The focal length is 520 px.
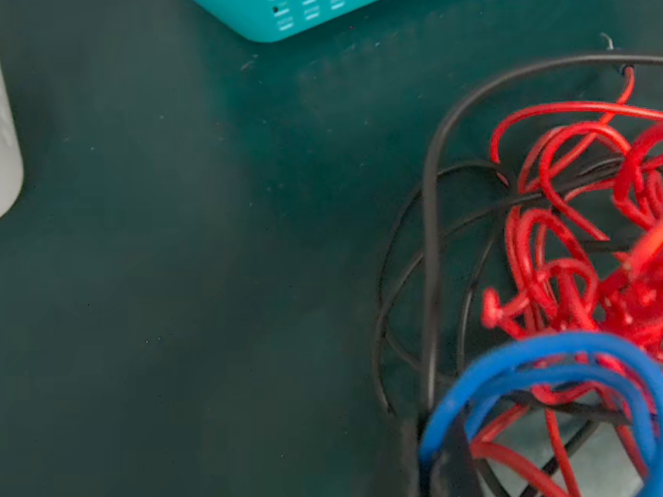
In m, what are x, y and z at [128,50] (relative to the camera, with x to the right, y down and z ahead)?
(-0.081, -0.076, 0.217)

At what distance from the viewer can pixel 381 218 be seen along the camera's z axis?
0.629 ft

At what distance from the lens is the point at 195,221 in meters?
0.201

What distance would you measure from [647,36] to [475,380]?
18.2 cm

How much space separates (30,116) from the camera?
216 millimetres

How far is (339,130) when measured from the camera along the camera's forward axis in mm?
199

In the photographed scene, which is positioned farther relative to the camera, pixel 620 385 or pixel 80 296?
pixel 80 296

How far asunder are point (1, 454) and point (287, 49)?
0.159m

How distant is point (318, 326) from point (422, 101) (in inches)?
3.46

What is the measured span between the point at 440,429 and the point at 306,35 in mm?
167

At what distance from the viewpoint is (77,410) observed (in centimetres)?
19.5

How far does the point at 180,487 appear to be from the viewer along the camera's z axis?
187 mm

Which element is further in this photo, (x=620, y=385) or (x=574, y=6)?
(x=574, y=6)

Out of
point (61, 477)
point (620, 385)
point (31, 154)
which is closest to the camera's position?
point (620, 385)

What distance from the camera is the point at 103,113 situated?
0.213m

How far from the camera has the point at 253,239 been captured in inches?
7.75

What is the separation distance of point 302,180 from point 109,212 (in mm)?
70

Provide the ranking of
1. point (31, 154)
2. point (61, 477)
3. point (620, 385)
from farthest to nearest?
point (31, 154)
point (61, 477)
point (620, 385)

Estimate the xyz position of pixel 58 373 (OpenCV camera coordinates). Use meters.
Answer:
(-0.088, 0.036, 0.198)

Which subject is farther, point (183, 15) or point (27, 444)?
point (183, 15)

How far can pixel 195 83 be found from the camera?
21.1 centimetres

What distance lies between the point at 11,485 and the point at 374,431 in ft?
0.372

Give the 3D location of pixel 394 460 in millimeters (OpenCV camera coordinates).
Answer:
(10, 29, 83)
